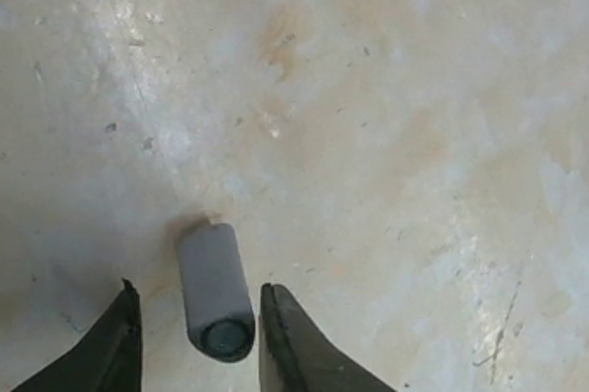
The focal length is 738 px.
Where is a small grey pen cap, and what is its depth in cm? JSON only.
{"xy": [213, 282], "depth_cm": 14.2}
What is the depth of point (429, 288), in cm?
19.6
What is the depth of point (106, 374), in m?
0.10
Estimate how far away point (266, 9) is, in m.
0.15
